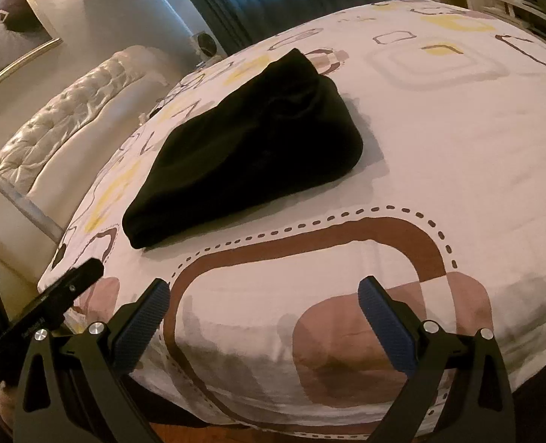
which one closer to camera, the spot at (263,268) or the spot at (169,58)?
the spot at (263,268)
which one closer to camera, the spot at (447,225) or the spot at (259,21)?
the spot at (447,225)
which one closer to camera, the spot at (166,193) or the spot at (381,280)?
the spot at (381,280)
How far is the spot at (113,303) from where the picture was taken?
about 24.3 centimetres
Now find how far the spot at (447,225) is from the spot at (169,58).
about 203.6 centimetres
